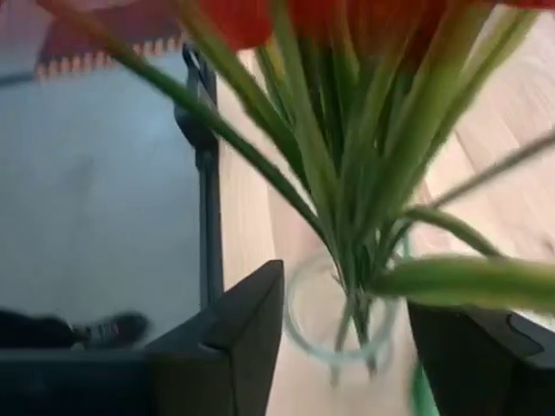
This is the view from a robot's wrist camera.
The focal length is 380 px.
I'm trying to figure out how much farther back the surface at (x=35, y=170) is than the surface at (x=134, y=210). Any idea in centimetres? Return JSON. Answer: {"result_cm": 24}
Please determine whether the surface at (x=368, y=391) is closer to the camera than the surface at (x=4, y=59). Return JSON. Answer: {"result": true}
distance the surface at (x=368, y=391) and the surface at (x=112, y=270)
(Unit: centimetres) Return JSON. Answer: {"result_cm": 128}
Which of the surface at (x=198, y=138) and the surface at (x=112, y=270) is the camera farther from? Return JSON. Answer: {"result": "surface at (x=112, y=270)"}
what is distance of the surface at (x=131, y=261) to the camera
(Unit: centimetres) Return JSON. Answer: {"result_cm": 136}
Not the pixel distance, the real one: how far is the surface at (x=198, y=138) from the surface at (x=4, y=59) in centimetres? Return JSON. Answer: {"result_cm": 250}
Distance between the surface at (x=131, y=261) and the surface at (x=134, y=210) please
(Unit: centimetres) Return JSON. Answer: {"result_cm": 22}
